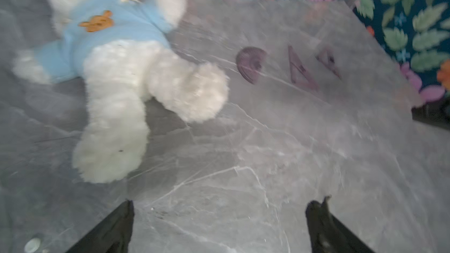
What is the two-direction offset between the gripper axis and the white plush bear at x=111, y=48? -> Move the gripper 5.3in left and 2.0in up.
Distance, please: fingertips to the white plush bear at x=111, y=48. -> About 8.6in straight-line.
